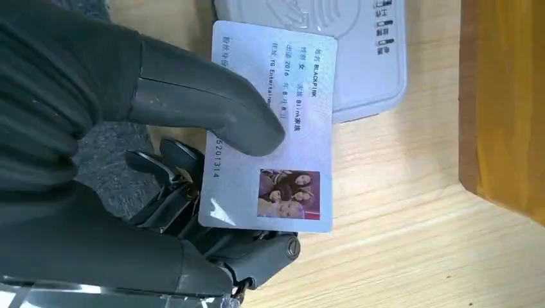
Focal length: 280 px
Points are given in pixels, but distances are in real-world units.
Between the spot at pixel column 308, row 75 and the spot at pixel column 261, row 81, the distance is 0.024 metres.
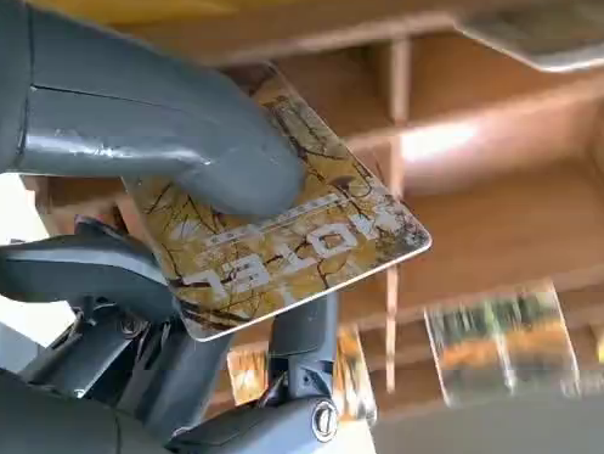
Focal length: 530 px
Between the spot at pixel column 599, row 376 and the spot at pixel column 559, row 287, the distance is 0.212 metres.
